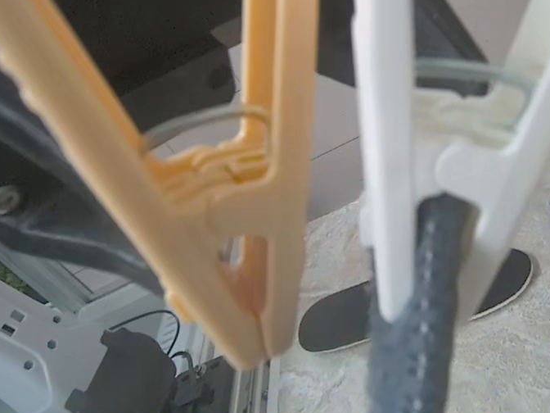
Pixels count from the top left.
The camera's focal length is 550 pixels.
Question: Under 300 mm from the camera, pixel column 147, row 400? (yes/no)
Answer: No.

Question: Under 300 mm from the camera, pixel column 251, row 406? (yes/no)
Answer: No.

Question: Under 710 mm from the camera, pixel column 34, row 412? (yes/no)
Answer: Yes.

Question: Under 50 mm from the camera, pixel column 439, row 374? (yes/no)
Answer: No.

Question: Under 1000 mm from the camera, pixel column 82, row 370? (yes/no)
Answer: Yes.

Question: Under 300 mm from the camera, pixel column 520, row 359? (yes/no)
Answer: No.

